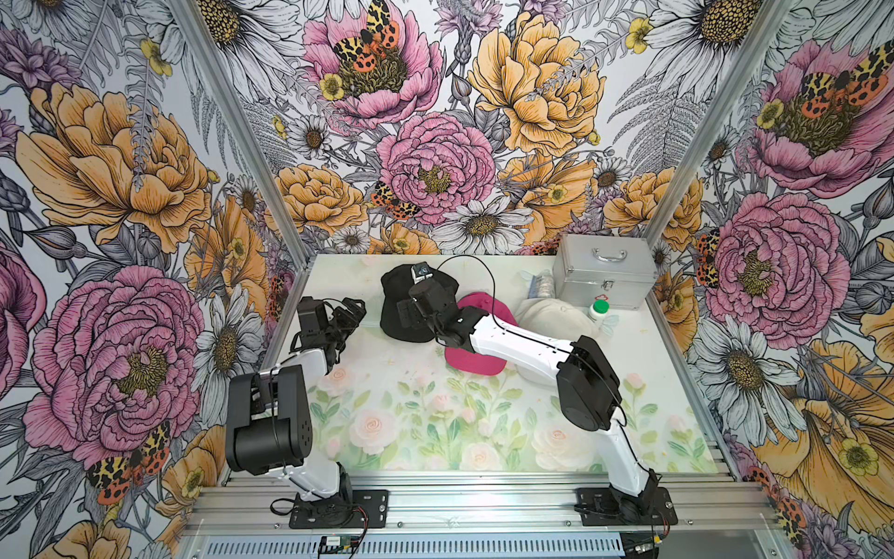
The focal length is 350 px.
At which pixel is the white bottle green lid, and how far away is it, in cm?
(599, 309), 98.2 cm
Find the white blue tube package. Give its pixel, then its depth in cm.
(542, 285), 113.5 cm
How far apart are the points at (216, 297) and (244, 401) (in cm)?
47.1
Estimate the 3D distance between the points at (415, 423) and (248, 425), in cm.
46.6
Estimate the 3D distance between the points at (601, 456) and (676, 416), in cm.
40.0
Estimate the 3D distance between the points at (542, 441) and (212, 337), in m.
0.81
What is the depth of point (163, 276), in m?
0.68
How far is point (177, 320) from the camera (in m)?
0.72
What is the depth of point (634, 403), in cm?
91.1
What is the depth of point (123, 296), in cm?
59.7
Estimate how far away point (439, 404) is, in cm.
91.0
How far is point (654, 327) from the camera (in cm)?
106.6
